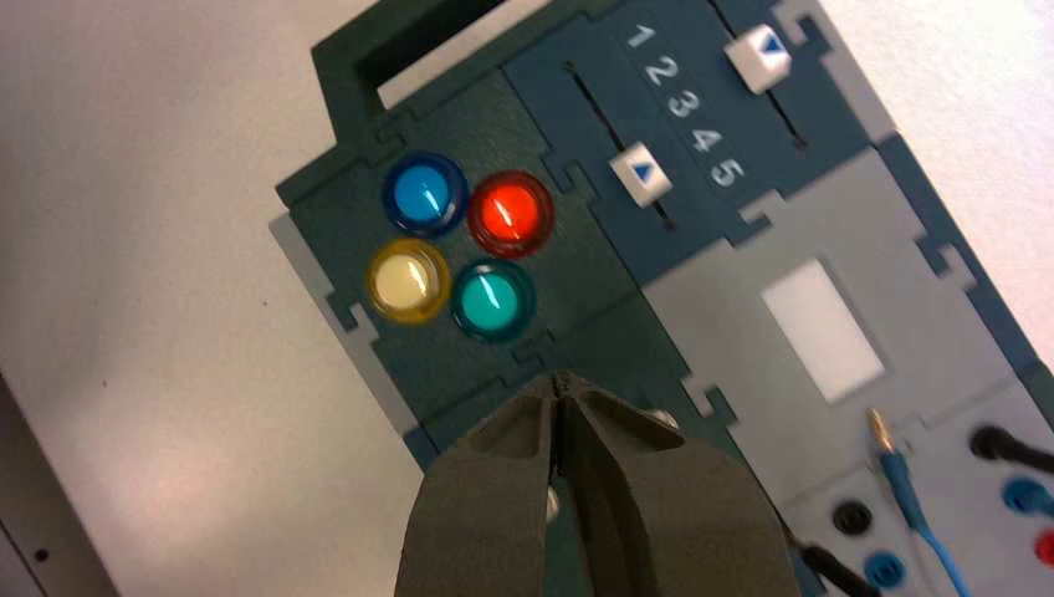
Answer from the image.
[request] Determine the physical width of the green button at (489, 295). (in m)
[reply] 0.020 m
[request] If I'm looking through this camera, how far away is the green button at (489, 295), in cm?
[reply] 19.5 cm
